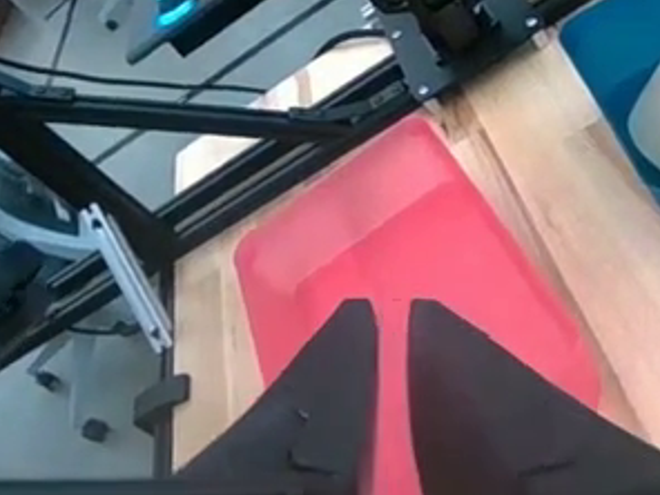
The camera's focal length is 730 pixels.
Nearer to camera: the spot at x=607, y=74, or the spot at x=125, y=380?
The spot at x=607, y=74.

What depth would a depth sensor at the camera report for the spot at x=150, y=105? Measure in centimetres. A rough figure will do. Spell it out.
Sixty-three centimetres.

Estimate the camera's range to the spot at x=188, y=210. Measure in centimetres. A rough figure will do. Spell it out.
Seventy-six centimetres.

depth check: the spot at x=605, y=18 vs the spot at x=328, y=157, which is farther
The spot at x=328, y=157.

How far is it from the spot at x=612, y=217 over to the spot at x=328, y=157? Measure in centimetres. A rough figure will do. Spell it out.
Twenty-nine centimetres.

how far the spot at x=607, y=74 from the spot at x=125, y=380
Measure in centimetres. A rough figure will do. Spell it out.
One hundred eighty-four centimetres.

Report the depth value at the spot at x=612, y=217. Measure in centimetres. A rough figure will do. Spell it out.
Forty-eight centimetres.

